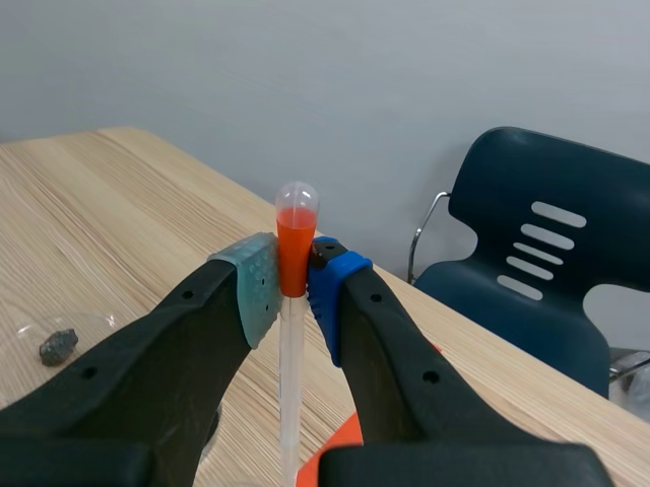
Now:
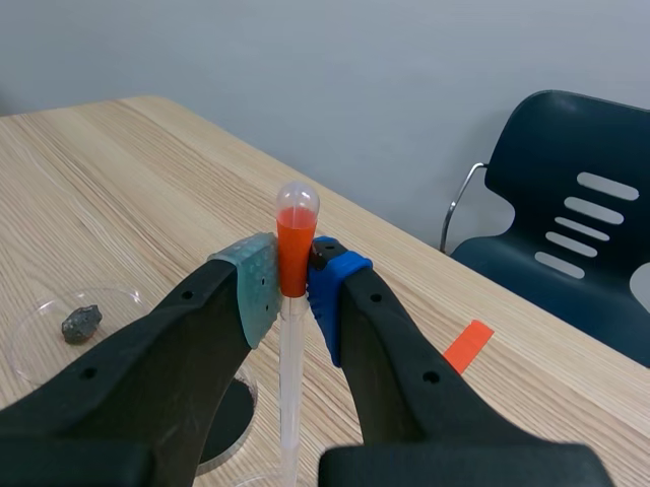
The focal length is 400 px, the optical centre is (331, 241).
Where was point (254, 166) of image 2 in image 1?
[227, 197]
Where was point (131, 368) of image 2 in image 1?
on the gripper
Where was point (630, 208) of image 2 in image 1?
[579, 235]
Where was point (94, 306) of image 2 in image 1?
[71, 330]
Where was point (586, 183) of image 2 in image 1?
[540, 211]
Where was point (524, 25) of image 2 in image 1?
[479, 68]
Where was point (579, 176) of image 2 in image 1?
[533, 204]
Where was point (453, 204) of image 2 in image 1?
[419, 230]
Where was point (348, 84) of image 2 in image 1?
[320, 117]
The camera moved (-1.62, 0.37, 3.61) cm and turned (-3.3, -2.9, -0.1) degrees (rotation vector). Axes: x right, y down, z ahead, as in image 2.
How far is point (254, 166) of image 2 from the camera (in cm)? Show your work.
Match in image 1: (227, 197)
Lens distortion: small
Corrected for the turn = (227, 197) rotated by (3.3, 2.9, 0.1) degrees = (248, 174)
Disparity in y = 174 - 166 = 8 px, too small to triangulate
Depth by eye ~ 53.8 cm
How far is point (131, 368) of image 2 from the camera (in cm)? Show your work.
Match in image 1: it moves with the camera, so can't triangulate
Depth by eye ~ 6.3 cm
